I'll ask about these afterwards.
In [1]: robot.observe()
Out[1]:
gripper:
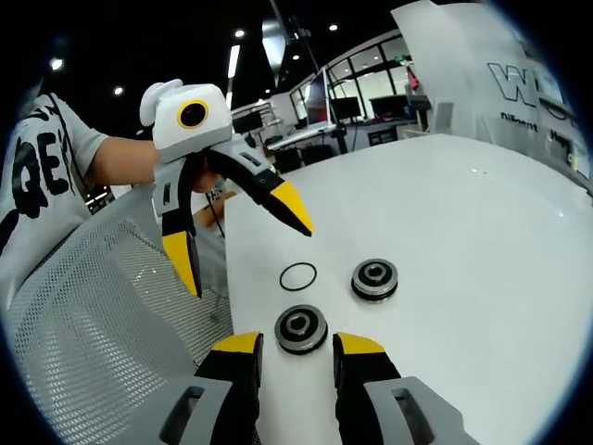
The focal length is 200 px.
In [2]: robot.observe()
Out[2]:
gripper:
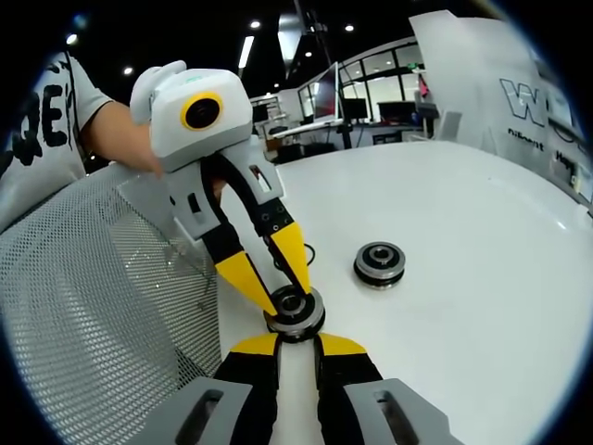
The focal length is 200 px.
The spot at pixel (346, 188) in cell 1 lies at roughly 392 millimetres from the camera.
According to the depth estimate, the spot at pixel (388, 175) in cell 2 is 364 millimetres from the camera.
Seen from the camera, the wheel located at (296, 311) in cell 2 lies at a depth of 120 millimetres.
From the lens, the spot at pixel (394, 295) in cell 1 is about 159 millimetres away.
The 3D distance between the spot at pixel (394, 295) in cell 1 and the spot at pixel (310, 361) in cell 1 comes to 93 millimetres.
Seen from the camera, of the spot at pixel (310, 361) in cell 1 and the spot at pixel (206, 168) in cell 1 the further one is the spot at pixel (206, 168) in cell 1.
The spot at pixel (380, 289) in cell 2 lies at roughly 143 millimetres from the camera.
